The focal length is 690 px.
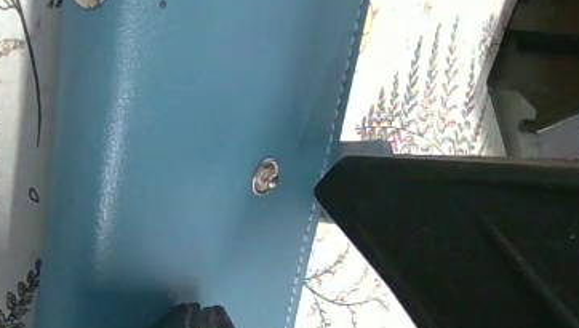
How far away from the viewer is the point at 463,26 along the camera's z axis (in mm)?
301

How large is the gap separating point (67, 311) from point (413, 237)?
72mm

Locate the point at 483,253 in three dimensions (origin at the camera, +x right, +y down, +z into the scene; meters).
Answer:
(0.038, 0.018, 0.139)

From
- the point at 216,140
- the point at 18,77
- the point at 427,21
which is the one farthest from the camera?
the point at 427,21

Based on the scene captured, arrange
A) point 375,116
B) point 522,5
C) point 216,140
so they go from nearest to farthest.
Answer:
1. point 216,140
2. point 375,116
3. point 522,5

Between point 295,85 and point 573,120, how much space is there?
0.205 meters

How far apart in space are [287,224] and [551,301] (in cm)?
6.1

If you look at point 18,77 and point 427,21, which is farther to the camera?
point 427,21

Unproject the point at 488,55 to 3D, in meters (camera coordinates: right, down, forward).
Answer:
(0.091, -0.050, 0.339)

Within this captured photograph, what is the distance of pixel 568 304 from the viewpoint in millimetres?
130

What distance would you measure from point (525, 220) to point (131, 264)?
0.075 metres

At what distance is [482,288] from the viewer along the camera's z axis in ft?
0.453

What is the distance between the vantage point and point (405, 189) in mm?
147

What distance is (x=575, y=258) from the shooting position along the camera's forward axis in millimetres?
130

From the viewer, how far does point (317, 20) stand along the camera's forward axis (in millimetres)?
150

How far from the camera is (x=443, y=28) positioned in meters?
0.281

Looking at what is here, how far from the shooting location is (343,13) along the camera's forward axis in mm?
158

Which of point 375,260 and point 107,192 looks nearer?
point 107,192

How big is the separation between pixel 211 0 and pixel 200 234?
0.151 ft

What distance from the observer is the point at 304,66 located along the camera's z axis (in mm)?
152

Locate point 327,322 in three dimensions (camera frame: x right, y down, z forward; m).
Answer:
(0.013, 0.057, 0.247)

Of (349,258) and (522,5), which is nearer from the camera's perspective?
(349,258)
